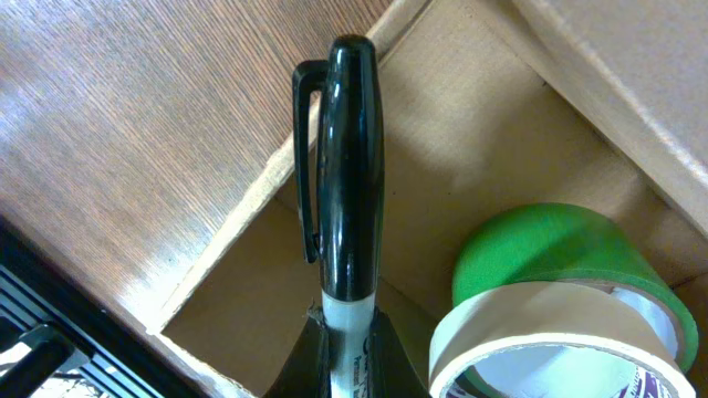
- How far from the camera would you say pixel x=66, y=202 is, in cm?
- 23.9 centimetres
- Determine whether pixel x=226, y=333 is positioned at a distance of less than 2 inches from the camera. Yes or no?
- no
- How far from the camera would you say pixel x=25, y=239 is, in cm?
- 26.7 centimetres
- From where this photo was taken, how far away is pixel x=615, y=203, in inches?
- 6.5 inches
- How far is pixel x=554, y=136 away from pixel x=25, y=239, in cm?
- 35.6 centimetres
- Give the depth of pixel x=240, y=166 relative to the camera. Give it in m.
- 0.198 metres
